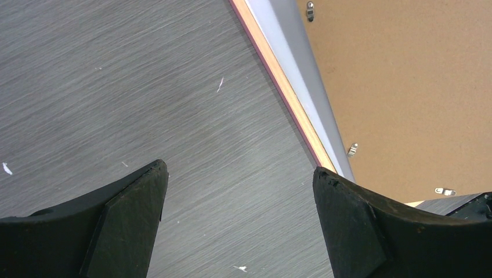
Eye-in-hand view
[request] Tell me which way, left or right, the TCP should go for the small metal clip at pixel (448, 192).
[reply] Right.
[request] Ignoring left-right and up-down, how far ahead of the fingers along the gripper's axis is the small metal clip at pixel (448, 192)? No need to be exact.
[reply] 82mm.
